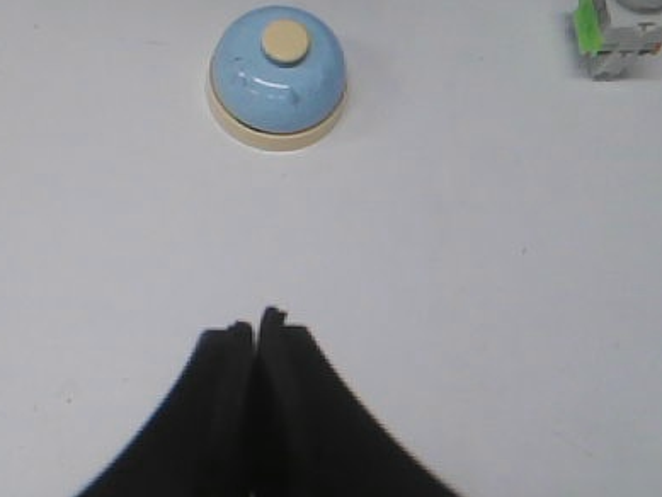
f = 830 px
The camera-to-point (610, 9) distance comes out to 14.4 inches.
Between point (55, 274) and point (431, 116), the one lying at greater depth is point (431, 116).
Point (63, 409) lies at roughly 12.4 inches from the camera.
